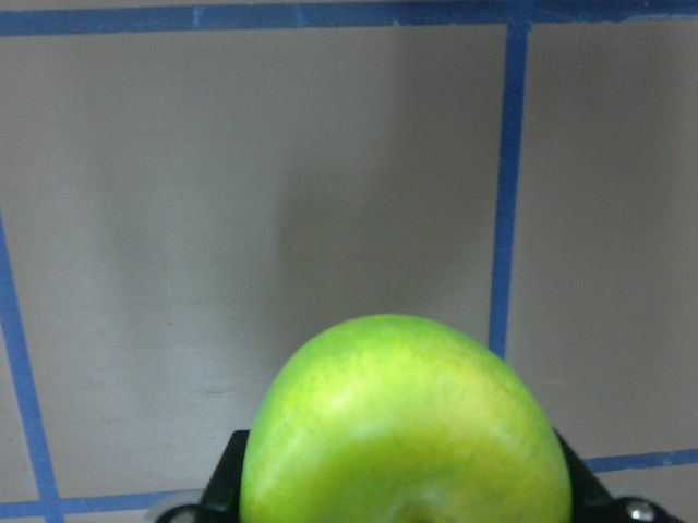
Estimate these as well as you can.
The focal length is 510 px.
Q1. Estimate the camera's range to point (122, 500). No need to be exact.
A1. I'd say 27 centimetres.

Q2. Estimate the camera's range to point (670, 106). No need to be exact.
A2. I'd say 24 centimetres.

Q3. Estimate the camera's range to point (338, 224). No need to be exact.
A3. I'd say 24 centimetres.

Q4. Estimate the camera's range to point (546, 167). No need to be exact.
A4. I'd say 25 centimetres.

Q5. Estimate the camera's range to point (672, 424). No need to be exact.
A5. I'd say 29 centimetres.

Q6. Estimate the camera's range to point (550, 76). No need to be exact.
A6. I'd say 24 centimetres.

